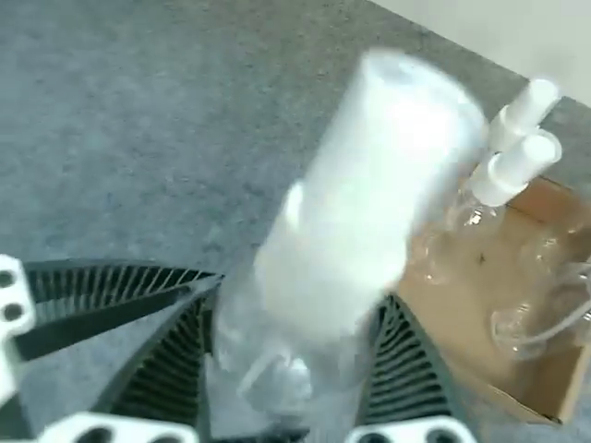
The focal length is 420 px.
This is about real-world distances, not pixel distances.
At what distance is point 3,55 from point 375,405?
495 millimetres

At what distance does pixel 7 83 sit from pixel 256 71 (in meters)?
0.235

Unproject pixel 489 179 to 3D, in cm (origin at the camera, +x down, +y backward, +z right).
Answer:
(-2.1, -21.1, 9.3)

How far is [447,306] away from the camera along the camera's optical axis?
299mm

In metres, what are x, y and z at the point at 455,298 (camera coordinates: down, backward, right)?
(0.055, -0.301, 0.108)

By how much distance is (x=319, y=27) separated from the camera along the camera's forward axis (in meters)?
0.429

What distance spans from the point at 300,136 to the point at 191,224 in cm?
12.2

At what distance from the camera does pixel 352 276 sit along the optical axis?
3.98 inches

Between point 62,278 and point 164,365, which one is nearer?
point 164,365

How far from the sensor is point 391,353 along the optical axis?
0.096 m

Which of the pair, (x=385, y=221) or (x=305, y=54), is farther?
(x=305, y=54)

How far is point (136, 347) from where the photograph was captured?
0.940 ft

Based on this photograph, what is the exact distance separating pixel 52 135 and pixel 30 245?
106 millimetres

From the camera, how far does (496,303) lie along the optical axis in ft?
0.984

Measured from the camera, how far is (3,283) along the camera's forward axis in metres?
0.119

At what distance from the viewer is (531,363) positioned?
28.1 centimetres

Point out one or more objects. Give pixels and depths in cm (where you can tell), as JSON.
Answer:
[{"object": "clear bottle", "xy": [369, 185]}, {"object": "cardboard box", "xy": [545, 388], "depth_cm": 25.7}]

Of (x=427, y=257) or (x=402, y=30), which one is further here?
(x=402, y=30)
